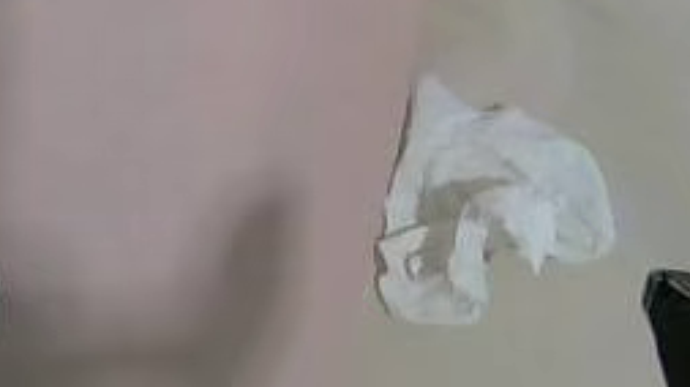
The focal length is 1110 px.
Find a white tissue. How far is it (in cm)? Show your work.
Position in the image: (489, 183)
Endpoints: (472, 320), (527, 118)
Size in the image = √((527 - 472)² + (320 - 118)²) = 209 px
Real size ≈ 5.7 cm
Depth = focal length · real size / size in the image = 1110 · 5.7 / 209 = 30.3 cm
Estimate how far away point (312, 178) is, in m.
0.22
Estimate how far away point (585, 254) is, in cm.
29.2
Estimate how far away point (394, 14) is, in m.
0.24
